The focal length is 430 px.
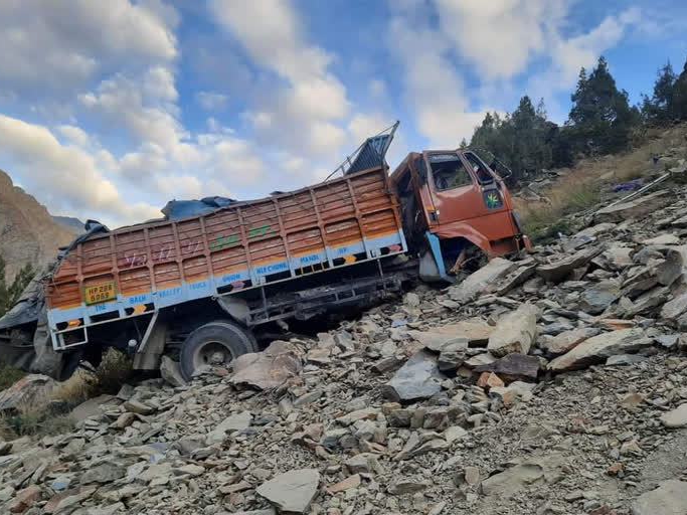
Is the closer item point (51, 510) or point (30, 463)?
point (51, 510)

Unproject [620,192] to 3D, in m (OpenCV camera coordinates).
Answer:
(6.46, -1.52, 10.38)

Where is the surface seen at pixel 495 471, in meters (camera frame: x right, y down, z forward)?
(0.84, 1.19, 2.44)

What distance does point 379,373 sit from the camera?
13.9 feet

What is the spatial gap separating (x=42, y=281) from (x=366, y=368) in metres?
5.29

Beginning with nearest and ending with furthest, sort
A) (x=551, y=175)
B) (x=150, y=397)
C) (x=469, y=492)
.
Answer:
(x=469, y=492)
(x=150, y=397)
(x=551, y=175)

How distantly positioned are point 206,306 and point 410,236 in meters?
3.52

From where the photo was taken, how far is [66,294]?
638cm

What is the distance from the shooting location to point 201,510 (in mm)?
2892

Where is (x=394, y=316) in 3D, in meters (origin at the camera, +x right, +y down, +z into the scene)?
(0.72, 0.83, 6.12)

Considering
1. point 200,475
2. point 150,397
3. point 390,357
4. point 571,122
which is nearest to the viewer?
point 200,475

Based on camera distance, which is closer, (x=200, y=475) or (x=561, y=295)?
(x=200, y=475)

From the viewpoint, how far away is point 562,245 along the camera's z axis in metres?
6.70

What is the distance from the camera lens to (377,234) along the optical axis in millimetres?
6713

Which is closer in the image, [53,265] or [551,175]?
[53,265]

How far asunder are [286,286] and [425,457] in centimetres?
447

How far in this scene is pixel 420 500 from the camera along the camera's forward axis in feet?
7.96

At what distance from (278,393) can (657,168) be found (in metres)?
11.7

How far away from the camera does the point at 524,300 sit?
524cm

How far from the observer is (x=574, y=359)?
10.6 feet

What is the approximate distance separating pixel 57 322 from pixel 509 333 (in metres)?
6.24

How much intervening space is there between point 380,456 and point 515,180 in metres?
17.5

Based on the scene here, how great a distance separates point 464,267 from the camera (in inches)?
271
